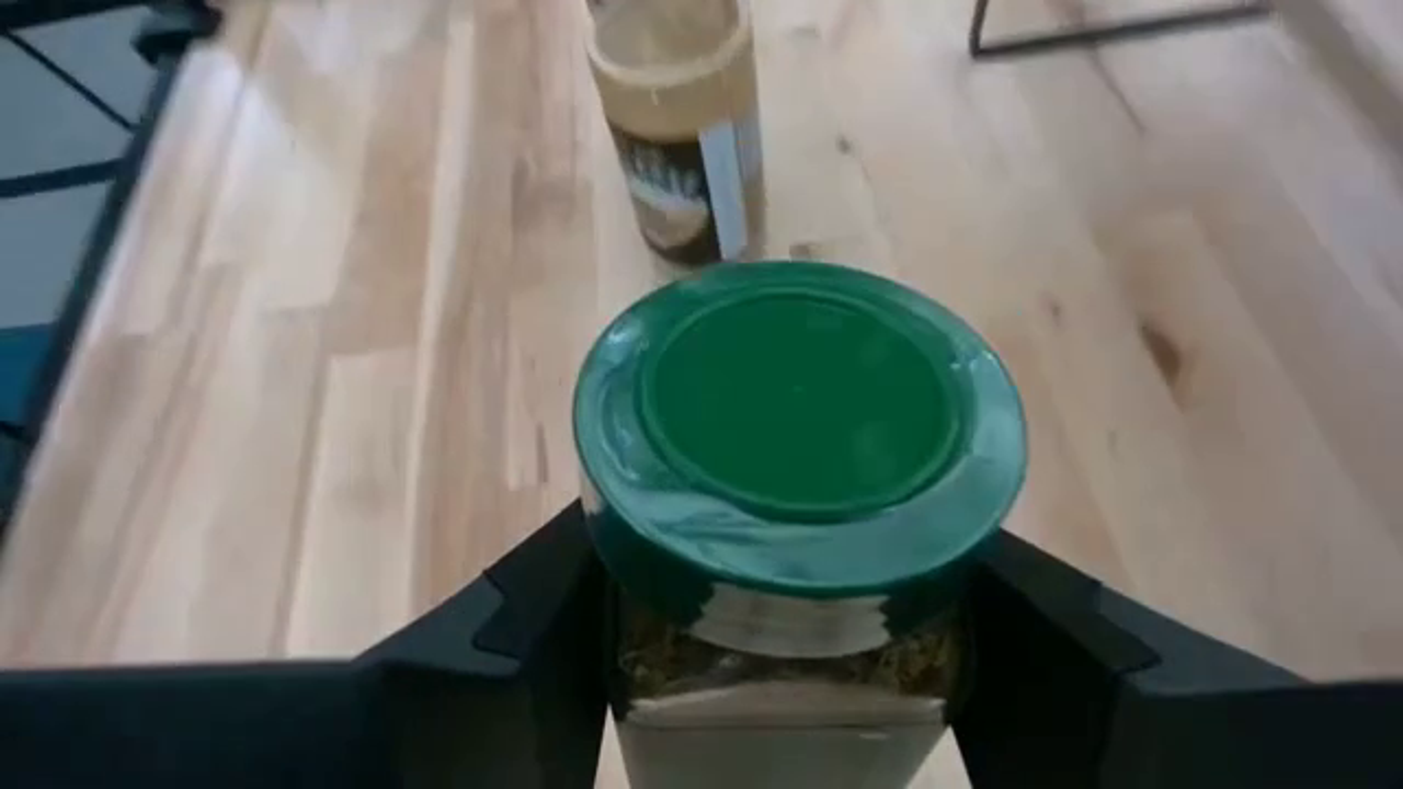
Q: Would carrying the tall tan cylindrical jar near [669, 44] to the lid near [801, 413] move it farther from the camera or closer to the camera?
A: Closer
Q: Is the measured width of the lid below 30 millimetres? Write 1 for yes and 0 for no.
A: 0
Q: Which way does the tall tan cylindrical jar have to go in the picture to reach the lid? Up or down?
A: Down
